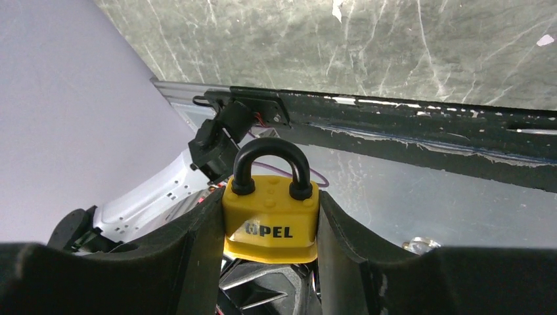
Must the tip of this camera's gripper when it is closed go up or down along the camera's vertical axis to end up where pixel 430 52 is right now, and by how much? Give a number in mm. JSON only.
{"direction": "up", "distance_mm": 121}

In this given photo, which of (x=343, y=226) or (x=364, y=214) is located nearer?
(x=343, y=226)

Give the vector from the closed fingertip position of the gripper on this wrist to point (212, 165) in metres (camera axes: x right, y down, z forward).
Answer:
(-0.110, -0.003, 0.316)

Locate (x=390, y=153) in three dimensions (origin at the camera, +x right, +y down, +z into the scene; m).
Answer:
(0.160, -0.004, 0.427)

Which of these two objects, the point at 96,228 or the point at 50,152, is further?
the point at 50,152

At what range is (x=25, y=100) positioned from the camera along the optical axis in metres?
0.522

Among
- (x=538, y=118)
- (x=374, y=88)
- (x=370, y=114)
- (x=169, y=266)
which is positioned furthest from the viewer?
(x=370, y=114)

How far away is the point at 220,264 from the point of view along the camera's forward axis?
11.3cm

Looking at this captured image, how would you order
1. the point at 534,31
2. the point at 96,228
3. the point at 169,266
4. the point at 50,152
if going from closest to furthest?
the point at 169,266 < the point at 534,31 < the point at 96,228 < the point at 50,152

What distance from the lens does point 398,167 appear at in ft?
1.463

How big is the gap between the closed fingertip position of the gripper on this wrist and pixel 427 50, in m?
0.231

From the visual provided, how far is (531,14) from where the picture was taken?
0.214 m

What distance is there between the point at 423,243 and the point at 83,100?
2.553ft

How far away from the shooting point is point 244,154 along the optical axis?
0.404ft

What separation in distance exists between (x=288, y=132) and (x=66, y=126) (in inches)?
18.02

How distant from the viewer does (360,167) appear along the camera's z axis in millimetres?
506

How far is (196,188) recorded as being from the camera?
48.0cm

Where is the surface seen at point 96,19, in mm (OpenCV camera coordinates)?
(-380, -278, 572)

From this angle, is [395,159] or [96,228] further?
[96,228]

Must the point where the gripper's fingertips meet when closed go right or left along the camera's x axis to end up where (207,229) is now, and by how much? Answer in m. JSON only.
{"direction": "left", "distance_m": 0.020}

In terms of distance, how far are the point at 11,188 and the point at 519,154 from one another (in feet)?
2.677

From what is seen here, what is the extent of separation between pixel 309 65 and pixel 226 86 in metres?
0.212

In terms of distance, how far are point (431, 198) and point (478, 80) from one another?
0.245 m

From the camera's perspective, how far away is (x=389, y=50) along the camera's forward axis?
300 millimetres

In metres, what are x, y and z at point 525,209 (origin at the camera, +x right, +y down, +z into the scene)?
(0.320, 0.070, 0.372)

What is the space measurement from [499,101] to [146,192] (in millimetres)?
494

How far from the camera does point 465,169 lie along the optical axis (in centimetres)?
37.2
